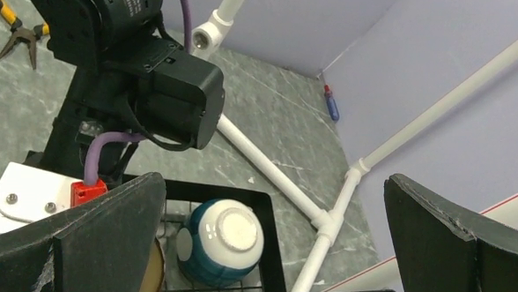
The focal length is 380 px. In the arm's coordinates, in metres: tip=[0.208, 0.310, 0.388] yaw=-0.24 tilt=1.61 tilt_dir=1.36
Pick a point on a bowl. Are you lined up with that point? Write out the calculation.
Bowl: pixel (220, 233)
Spot straight below the gripper: below the picture
Error right in the picture ≈ 0.111 m
Error up in the picture ≈ 0.144 m
Picture right, in the arm's axes = (cos(yaw), sin(yaw)) = (cos(-0.24), sin(-0.24)) = (0.971, -0.238)
Picture up, in the arm's axes = (-sin(yaw), cos(yaw)) = (0.238, 0.971)
Move = error right × picture right + error up × picture up = 0.111 × (0.971, -0.238) + 0.144 × (0.238, 0.971) = (0.142, 0.113) m
Goal = tip + move = (0.208, 0.310) + (0.142, 0.113) = (0.350, 0.423) m
Length of the move = √(0.142² + 0.113²) = 0.181 m
Lined up (within 0.02 m)? 0.181 ≥ 0.02, so no
